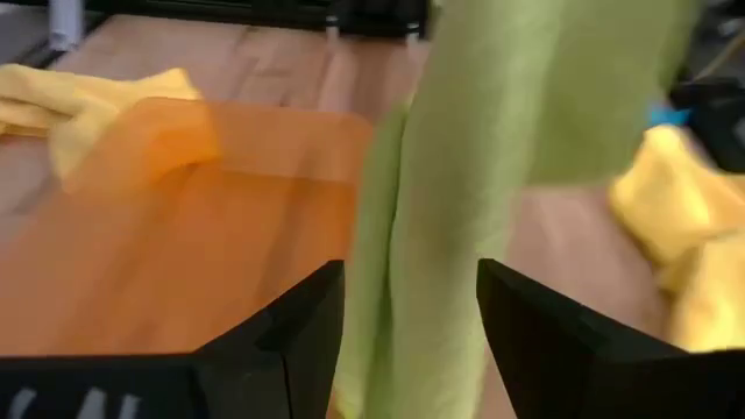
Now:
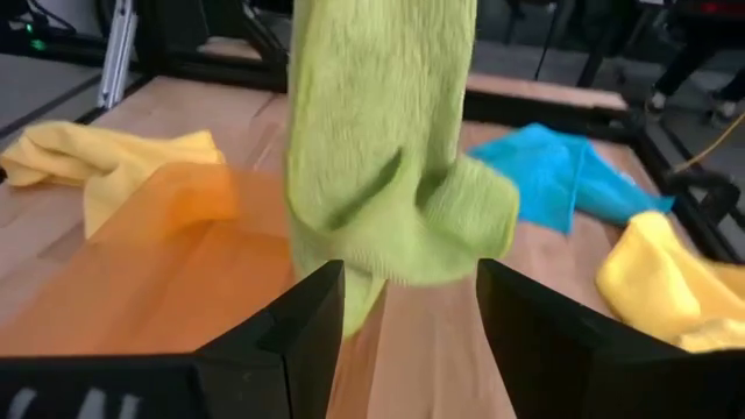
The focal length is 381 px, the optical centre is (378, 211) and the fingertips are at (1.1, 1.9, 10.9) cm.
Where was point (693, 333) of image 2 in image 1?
[712, 241]
